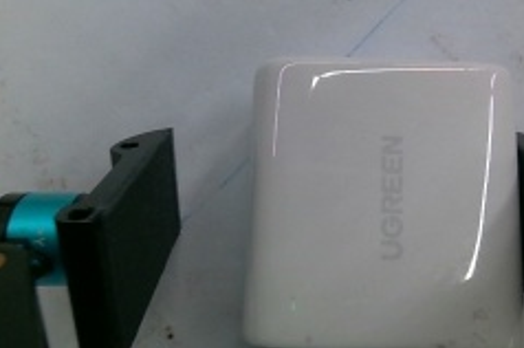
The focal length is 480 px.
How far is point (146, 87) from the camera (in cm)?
10.9
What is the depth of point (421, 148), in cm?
8.0
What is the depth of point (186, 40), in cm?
11.1
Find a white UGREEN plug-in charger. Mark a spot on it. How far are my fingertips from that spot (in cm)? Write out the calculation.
Where the fingertips would meet: at (329, 188), depth ≈ 11.4 cm
White UGREEN plug-in charger: at (386, 254), depth ≈ 7.6 cm
Ahead = object depth - fingertip depth = 7.6 - 11.4 = -3.8 cm
Right of the fingertips ≈ 0.6 cm
Down from the fingertips ≈ 0.8 cm
Total distance = sqrt(ahead^2 + right^2 + down^2) = sqrt((-3.8)^2 + 0.6^2 + 0.8^2) = 3.9 cm
